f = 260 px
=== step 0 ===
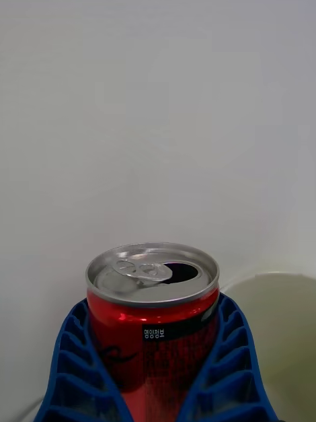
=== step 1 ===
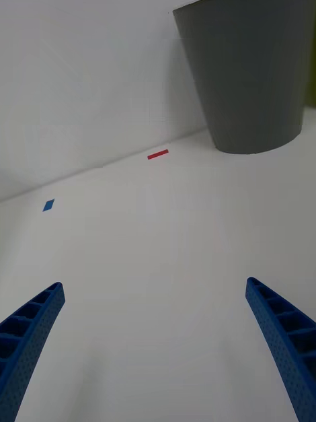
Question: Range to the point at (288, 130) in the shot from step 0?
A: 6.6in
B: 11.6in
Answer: B

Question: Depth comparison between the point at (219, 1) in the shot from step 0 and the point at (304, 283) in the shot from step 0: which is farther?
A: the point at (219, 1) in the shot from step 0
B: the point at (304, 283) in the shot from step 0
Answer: B

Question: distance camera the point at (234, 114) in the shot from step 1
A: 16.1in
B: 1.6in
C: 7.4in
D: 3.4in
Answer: A

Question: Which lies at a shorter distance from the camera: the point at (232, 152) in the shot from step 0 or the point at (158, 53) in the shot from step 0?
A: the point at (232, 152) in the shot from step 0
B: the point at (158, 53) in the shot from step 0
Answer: B

